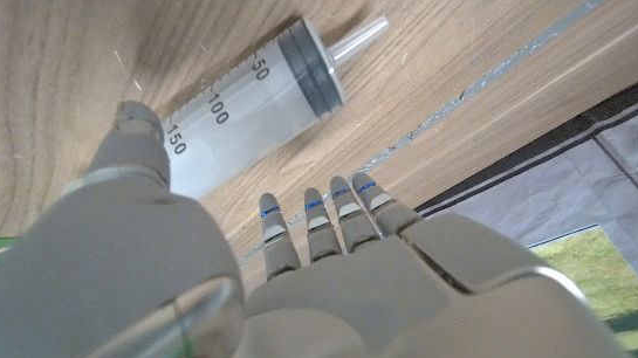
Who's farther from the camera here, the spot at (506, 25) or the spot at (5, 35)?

The spot at (506, 25)

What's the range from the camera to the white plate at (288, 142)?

White plate not found

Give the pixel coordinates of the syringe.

(247, 102)

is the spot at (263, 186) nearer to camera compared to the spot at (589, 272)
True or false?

True

